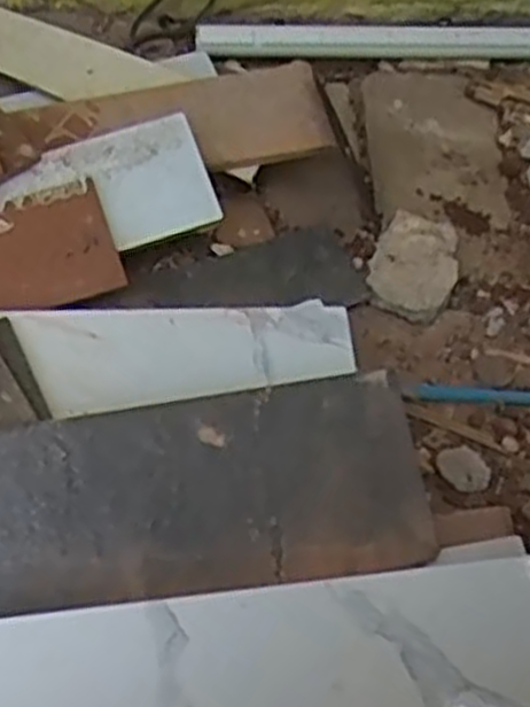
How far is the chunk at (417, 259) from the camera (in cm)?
57.7
